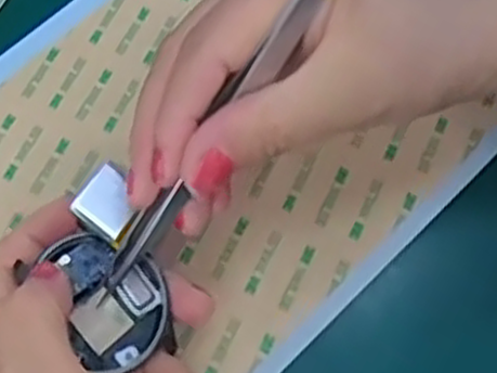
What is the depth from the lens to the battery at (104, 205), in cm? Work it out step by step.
Opposite edges: (122, 170), (85, 230)
True size across the view ≈ 2.2 cm
Size in pixels = √((122 - 85)² + (230 - 170)²) = 70 px
Focal length ≈ 840 px
Distance from the camera = focal length · true size / size in pixels = 840 · 2.2 / 70 = 26.4 cm
